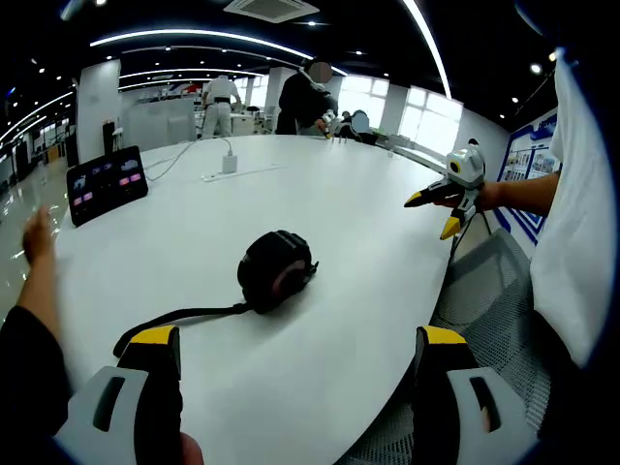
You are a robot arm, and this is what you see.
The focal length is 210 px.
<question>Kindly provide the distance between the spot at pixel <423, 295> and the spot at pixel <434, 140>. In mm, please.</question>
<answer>5306 mm.</answer>
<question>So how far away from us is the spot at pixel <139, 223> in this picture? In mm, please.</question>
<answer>308 mm.</answer>
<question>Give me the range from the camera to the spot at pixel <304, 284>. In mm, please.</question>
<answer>258 mm.</answer>
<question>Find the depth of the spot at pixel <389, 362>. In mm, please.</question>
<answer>190 mm.</answer>
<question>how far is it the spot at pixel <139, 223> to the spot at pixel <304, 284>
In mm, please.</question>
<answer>340 mm.</answer>
